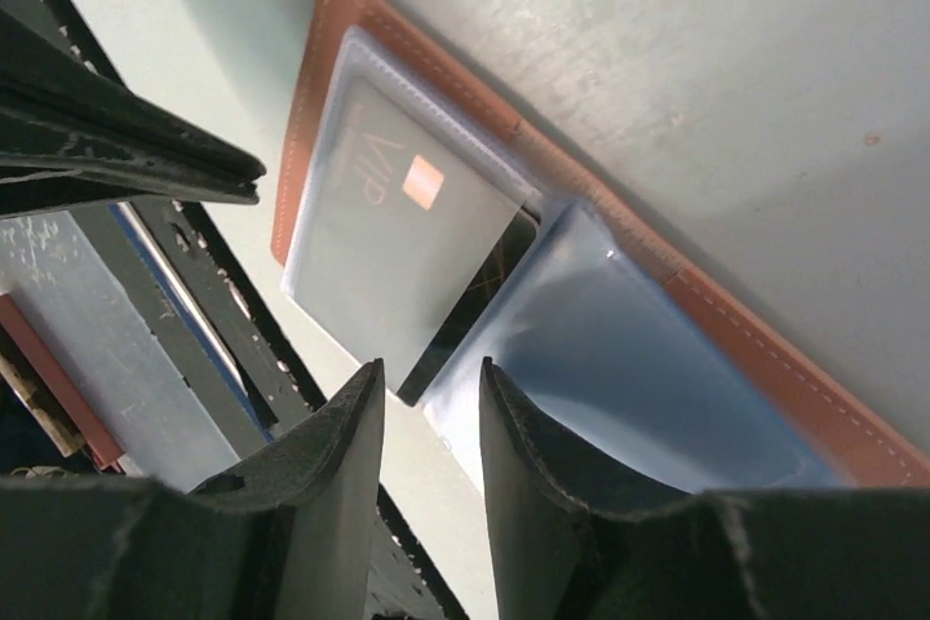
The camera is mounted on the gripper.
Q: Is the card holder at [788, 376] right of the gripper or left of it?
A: right
